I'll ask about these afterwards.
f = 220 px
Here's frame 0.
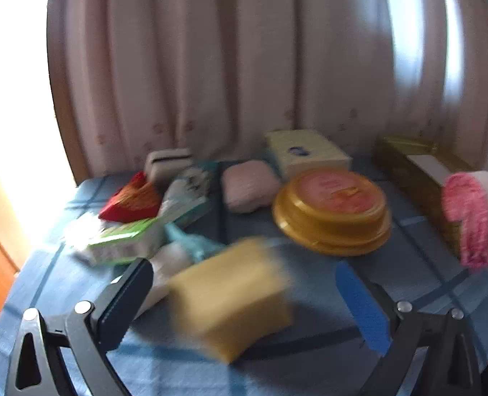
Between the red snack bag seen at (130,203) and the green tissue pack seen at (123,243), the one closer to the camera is the green tissue pack.
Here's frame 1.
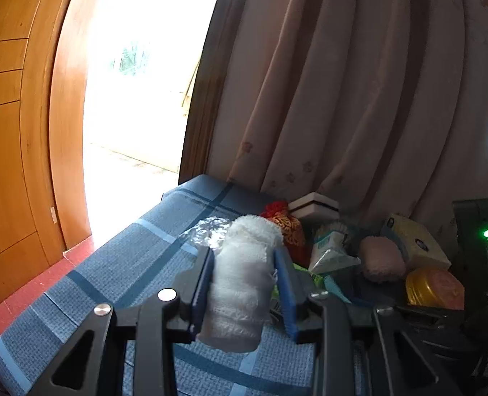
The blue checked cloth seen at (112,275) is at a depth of 15.9 cm.
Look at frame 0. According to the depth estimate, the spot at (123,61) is 24.0 cm from the camera.
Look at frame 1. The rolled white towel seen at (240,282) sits 9.8 cm from the camera.
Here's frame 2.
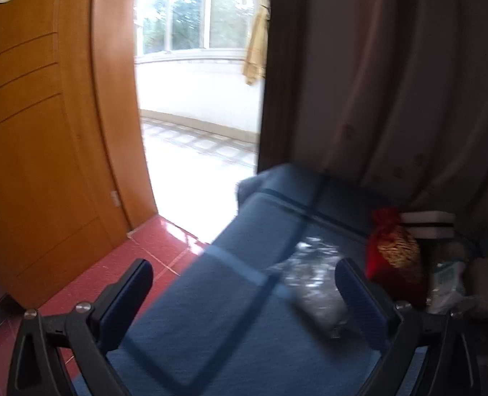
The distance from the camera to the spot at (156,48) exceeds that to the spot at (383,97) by 196.9 cm.
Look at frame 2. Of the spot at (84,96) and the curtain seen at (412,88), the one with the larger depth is the spot at (84,96).
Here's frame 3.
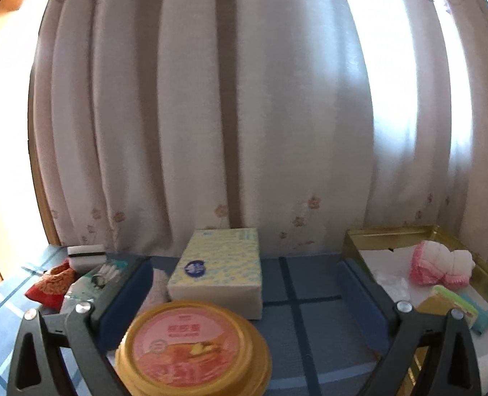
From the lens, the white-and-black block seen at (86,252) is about 23.6 cm away.
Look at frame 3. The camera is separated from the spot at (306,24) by 21.2 cm.
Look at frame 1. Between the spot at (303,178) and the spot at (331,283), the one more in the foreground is the spot at (331,283).
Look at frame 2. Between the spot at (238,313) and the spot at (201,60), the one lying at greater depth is the spot at (201,60).
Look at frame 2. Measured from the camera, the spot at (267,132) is 35.2 cm away.
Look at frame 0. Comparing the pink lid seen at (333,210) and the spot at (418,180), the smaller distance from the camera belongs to the pink lid seen at (333,210).
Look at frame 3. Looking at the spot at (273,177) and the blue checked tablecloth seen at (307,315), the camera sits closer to the blue checked tablecloth seen at (307,315).
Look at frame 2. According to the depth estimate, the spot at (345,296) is 9.1 cm from the camera.
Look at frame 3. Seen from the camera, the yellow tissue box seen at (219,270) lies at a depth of 21.2 cm.
